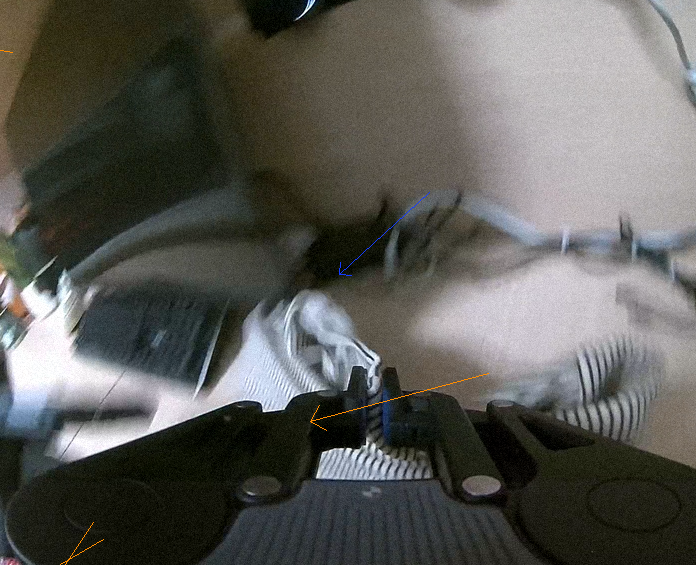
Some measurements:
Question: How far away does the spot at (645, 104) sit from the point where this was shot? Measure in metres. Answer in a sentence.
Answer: The camera sees the spot at (645, 104) at a depth of 0.228 metres.

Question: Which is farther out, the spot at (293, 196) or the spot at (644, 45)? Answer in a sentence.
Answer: Of the spot at (293, 196) and the spot at (644, 45), the more distant from the viewpoint is the spot at (293, 196).

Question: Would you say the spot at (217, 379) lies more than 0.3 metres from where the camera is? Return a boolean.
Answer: True

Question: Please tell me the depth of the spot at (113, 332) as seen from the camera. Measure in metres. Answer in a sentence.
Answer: The depth at the spot at (113, 332) is 0.509 metres.

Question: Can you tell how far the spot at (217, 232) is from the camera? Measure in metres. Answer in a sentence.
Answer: Looking through the camera, the spot at (217, 232) is about 0.278 metres away.

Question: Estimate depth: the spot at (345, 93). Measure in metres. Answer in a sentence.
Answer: The camera is separated from the spot at (345, 93) by 0.364 metres.

